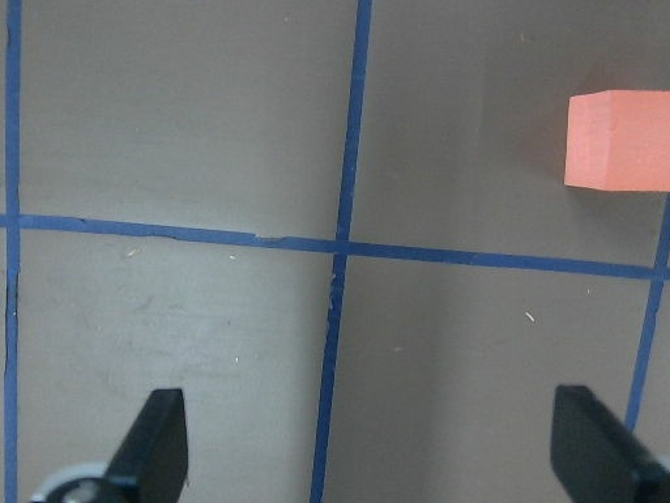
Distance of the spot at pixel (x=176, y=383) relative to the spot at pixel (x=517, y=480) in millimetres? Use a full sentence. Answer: Measured point to point, the spot at pixel (x=517, y=480) and the spot at pixel (x=176, y=383) are 281 mm apart.
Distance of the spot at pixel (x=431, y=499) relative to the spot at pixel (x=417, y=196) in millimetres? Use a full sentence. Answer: Measured point to point, the spot at pixel (x=417, y=196) and the spot at pixel (x=431, y=499) are 244 mm apart.
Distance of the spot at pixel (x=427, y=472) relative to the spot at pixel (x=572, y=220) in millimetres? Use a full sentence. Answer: Measured point to point, the spot at pixel (x=572, y=220) and the spot at pixel (x=427, y=472) are 226 mm apart.
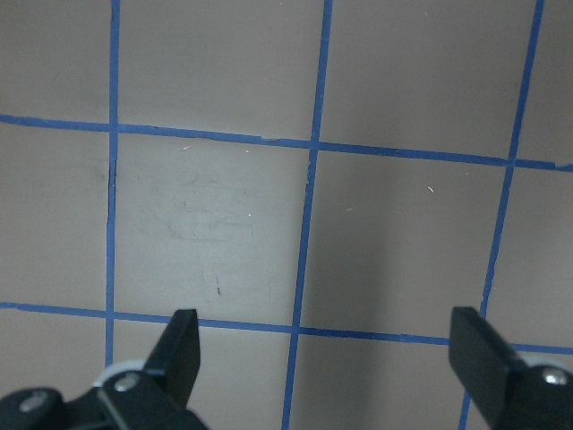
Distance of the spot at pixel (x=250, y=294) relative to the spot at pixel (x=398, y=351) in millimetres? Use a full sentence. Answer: Measured point to point, the spot at pixel (x=398, y=351) and the spot at pixel (x=250, y=294) are 211 mm apart.
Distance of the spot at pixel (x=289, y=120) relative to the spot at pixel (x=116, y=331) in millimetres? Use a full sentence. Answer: Measured point to point, the spot at pixel (x=116, y=331) and the spot at pixel (x=289, y=120) are 351 mm apart.
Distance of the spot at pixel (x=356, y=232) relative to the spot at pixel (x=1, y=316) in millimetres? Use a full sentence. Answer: Measured point to point, the spot at pixel (x=1, y=316) and the spot at pixel (x=356, y=232) are 472 mm apart.
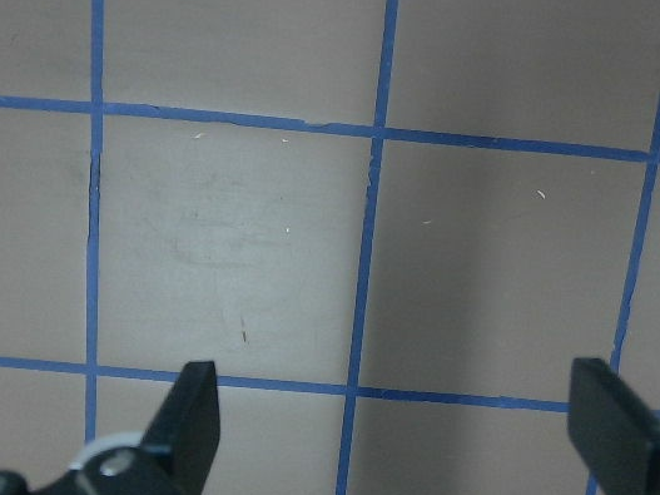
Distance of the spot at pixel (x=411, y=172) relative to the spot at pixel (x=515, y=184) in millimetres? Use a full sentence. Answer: Measured point to point, the spot at pixel (x=515, y=184) and the spot at pixel (x=411, y=172) are 92 mm apart.
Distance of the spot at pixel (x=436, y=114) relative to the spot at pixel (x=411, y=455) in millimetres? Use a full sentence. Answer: Measured point to point, the spot at pixel (x=411, y=455) and the spot at pixel (x=436, y=114) are 320 mm apart.
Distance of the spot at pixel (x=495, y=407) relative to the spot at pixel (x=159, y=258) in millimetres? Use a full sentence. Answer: Measured point to point, the spot at pixel (x=159, y=258) and the spot at pixel (x=495, y=407) are 339 mm apart.
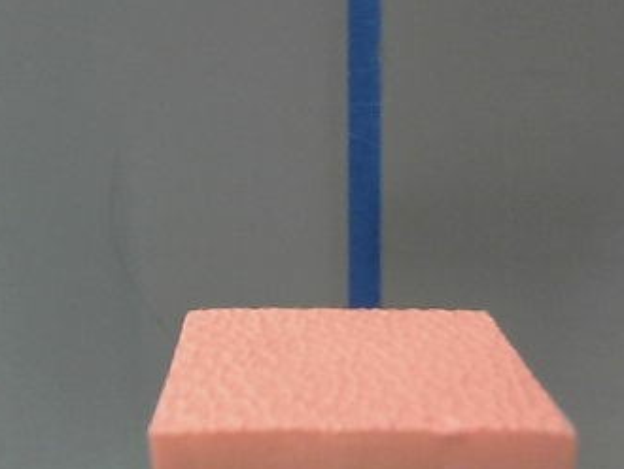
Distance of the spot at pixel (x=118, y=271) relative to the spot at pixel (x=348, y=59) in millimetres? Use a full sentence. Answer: Measured point to point, the spot at pixel (x=348, y=59) and the spot at pixel (x=118, y=271) are 95 mm apart.
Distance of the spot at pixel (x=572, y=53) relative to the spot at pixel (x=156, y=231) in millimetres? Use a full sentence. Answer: Measured point to point, the spot at pixel (x=156, y=231) and the spot at pixel (x=572, y=53) are 134 mm apart.
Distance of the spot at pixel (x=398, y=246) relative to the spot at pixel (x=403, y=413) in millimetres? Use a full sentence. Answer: Measured point to point, the spot at pixel (x=403, y=413) and the spot at pixel (x=398, y=246) are 135 mm apart.
